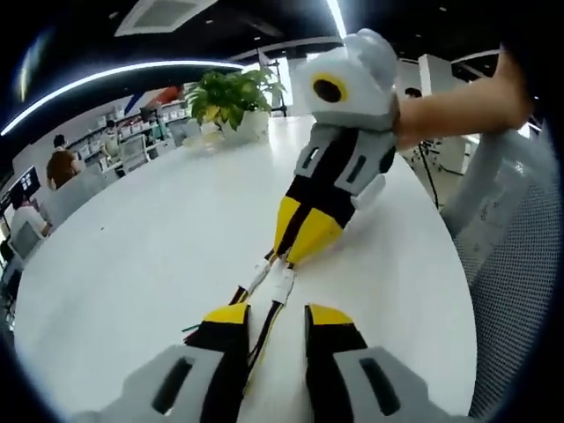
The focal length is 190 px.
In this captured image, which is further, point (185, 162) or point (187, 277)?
point (185, 162)

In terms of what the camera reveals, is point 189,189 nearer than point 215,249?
No

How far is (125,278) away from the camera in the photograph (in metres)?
0.159

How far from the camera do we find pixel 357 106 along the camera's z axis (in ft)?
0.362

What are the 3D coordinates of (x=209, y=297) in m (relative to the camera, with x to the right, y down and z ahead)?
(-0.060, 0.067, 0.142)

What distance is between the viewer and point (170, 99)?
4.025 m

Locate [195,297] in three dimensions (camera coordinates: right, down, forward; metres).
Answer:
(-0.074, 0.069, 0.142)

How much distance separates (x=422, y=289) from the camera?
4.60 inches

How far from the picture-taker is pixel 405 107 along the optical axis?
0.135 m

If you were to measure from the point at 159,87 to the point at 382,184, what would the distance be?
628.1 cm

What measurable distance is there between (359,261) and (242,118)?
24.03 inches

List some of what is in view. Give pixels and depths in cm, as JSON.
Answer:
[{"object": "white JST connector", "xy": [280, 284], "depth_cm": 14.9}, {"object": "white counter", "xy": [132, 256], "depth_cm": 19.3}, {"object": "potted plant", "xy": [231, 95], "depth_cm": 51.9}]

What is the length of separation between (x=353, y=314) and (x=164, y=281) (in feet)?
0.582

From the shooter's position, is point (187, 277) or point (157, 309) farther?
point (187, 277)

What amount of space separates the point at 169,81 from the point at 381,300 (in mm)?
6292

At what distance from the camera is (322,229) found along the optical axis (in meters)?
0.133

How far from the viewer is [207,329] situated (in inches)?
2.74

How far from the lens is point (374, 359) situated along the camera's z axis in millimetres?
48
